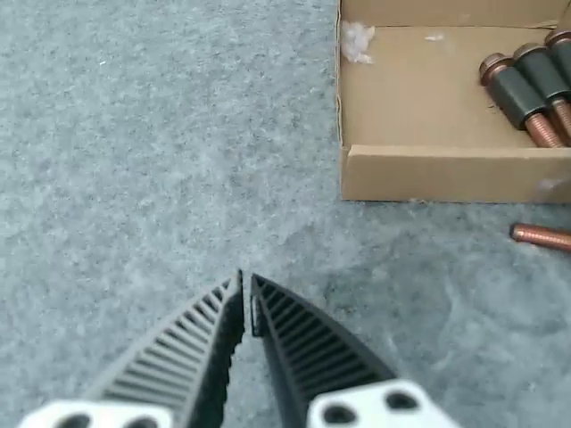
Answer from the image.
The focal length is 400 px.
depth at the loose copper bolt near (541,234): 18.8 centimeters
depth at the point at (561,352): 17.5 centimeters
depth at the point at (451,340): 17.7 centimeters
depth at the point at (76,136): 23.8 centimeters
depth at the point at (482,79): 24.0 centimeters
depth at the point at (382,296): 18.8 centimeters
